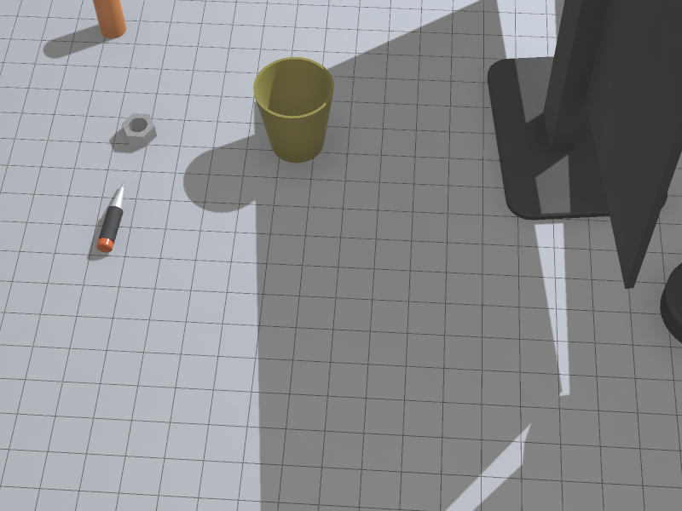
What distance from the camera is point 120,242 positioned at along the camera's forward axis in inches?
50.34

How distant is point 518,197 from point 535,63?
189 millimetres

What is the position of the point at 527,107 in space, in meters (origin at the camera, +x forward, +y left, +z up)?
(1.357, -0.205, 0.163)

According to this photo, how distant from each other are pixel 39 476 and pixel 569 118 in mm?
637

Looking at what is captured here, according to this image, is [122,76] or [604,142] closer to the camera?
[604,142]

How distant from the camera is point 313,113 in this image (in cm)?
125.2

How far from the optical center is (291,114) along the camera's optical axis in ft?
4.432

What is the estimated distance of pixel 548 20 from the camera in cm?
144.2

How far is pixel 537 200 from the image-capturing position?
1288 mm

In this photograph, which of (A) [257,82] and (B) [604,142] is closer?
(B) [604,142]

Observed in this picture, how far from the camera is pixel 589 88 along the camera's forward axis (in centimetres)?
124.0

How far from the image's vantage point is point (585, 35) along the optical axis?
1.174 m

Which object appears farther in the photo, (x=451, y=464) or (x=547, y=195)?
(x=547, y=195)

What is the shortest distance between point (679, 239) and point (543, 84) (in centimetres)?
23.8

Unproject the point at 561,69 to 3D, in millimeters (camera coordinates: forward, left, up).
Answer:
(1244, -223, 188)

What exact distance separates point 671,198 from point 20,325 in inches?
26.91

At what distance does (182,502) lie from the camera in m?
1.121

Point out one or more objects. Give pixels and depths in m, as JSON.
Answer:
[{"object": "cup", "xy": [294, 97], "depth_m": 1.333}, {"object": "monitor", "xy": [624, 114], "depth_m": 1.106}]
